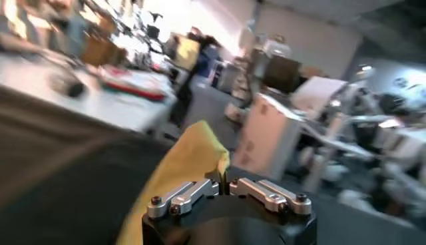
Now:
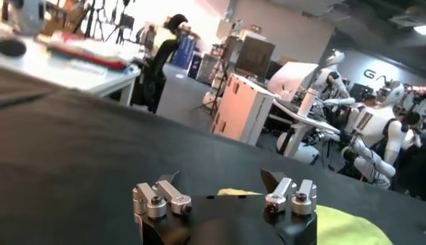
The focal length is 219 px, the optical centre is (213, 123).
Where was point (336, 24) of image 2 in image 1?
[364, 33]
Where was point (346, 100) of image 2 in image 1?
[376, 117]
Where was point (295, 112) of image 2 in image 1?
[323, 134]
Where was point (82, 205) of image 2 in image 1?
out of view
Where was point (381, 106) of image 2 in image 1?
[417, 128]
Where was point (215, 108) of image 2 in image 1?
[239, 123]
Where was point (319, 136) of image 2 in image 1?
[348, 155]
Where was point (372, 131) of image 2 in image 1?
[406, 154]
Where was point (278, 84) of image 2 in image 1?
[304, 101]
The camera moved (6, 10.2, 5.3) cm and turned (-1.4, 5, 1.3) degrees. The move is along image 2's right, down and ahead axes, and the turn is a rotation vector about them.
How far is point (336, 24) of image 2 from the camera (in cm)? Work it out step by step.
In image 1: (364, 33)
Lens distortion: small
With the camera's turn undone = (364, 33) rotated by (1.4, -5, -1.3) degrees = (337, 29)
Parallax in y = 29 - 24 = 5 px, too small to triangulate
Depth: about 668.7 cm
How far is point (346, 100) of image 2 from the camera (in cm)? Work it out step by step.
In image 1: (376, 117)
Lens distortion: small
With the camera's turn undone = (376, 117) rotated by (1.4, -5, -1.3) degrees = (348, 109)
Parallax in y = 109 - 100 = 9 px, too small to triangulate
Depth: about 260.0 cm
